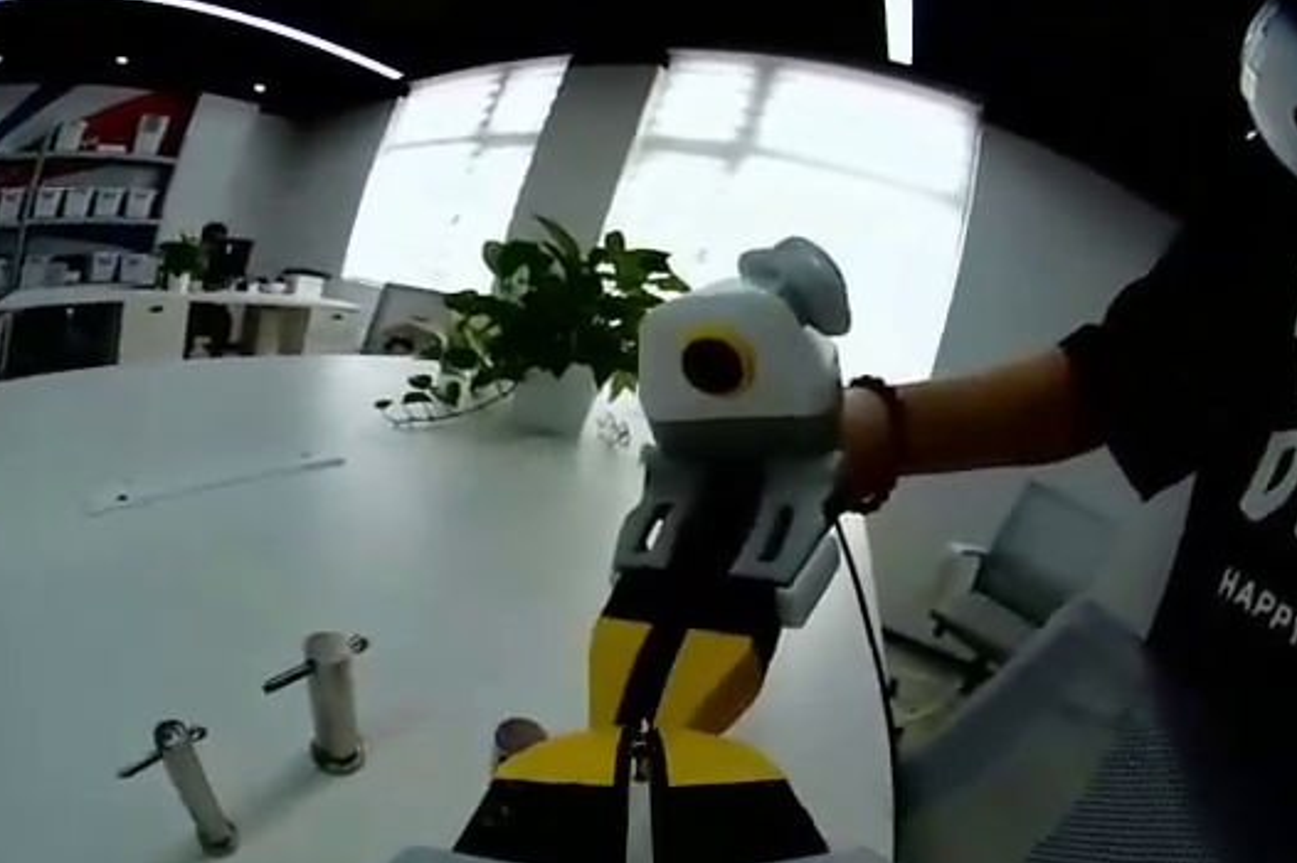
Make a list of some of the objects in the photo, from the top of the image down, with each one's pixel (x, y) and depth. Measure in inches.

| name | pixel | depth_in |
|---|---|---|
| green potted plant | [558, 321] | 30.2 |
| black bracelet | [893, 405] | 9.9 |
| gray chair | [1049, 548] | 65.8 |
| brown cylindrical object | [511, 736] | 6.5 |
| metal pin | [336, 740] | 7.0 |

